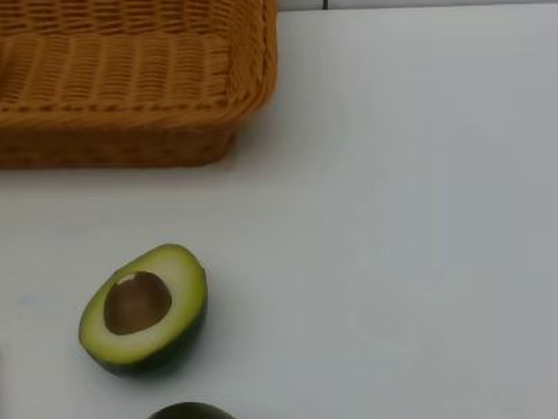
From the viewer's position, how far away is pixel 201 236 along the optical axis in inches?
20.45

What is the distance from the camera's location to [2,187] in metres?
0.546

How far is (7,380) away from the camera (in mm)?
446

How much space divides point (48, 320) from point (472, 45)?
0.382 m

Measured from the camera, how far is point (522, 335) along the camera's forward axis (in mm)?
472

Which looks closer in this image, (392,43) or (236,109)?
(236,109)

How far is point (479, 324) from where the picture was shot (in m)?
0.477

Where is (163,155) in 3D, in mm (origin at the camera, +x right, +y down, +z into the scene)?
(-73, -34, 542)

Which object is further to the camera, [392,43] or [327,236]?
[392,43]

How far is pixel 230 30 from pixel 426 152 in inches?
7.02

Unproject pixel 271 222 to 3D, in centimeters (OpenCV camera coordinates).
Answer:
(-0.5, 0.8, 52.9)

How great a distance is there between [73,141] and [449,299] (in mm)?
243

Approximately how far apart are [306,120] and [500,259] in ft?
0.554

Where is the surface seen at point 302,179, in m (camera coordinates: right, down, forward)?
(0.015, -0.020, 0.556)

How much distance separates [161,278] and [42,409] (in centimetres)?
9.0

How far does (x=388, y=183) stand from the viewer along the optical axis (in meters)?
0.554

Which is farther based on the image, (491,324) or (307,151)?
(307,151)

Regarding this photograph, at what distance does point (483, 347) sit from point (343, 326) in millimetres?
77

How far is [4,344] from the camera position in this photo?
1.517ft

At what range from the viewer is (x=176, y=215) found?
531 mm

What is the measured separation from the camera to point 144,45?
2.138ft
